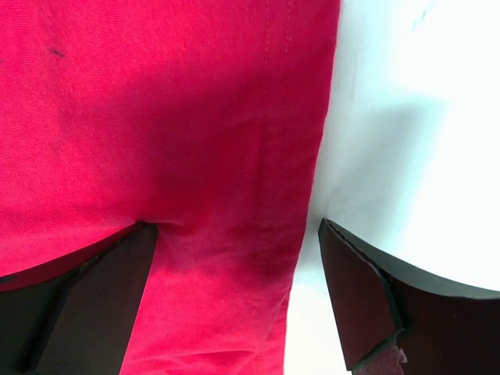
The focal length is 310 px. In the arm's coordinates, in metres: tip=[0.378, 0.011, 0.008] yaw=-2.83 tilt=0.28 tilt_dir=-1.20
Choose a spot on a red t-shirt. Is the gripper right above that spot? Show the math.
Red t-shirt: at (157, 117)
Spot straight below the gripper: (237, 226)
Gap right in the picture ≈ -0.029 m
Gap up in the picture ≈ 0.057 m
Picture right, in the arm's axes = (cos(yaw), sin(yaw)) = (cos(-2.83), sin(-2.83)) = (-0.952, -0.307)
Picture up, in the arm's axes = (-sin(yaw), cos(yaw)) = (0.307, -0.952)
Move = gap right · picture right + gap up · picture up = -0.029 · (-0.952, -0.307) + 0.057 · (0.307, -0.952) = (0.045, -0.045) m
New position = tip + move = (0.378, 0.011) + (0.045, -0.045) = (0.423, -0.034) m
Distance to move = √(0.045² + (-0.045)²) = 0.064 m
Lined up (within 0.02 m)? 0.064 ≥ 0.02, so no
